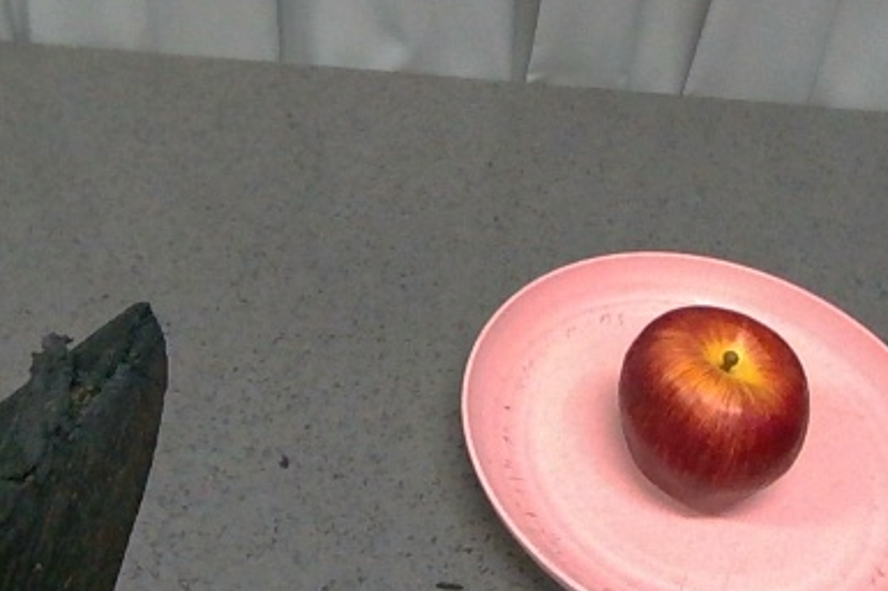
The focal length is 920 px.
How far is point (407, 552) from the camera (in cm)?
38.3
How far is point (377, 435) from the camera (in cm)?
43.4
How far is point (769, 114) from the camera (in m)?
0.719
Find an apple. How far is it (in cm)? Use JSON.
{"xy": [716, 393], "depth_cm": 37.0}
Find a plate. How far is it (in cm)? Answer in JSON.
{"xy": [822, 566], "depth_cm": 38.4}
